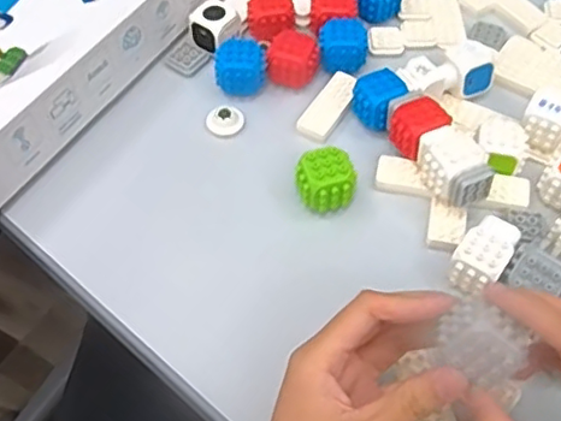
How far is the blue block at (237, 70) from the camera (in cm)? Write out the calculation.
Opposite edges: (239, 36), (239, 97)
Real span ≈ 4.7 cm
Span in pixels = 97 - 36 = 61 px
Focal length ≈ 690 px
Distance = focal length · real span / span in pixels = 690 · 4.7 / 61 = 53.2 cm
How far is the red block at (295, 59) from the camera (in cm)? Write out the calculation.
Opposite edges: (292, 28), (292, 89)
Real span ≈ 4.7 cm
Span in pixels = 89 - 28 = 61 px
Distance = focal length · real span / span in pixels = 690 · 4.7 / 61 = 53.2 cm
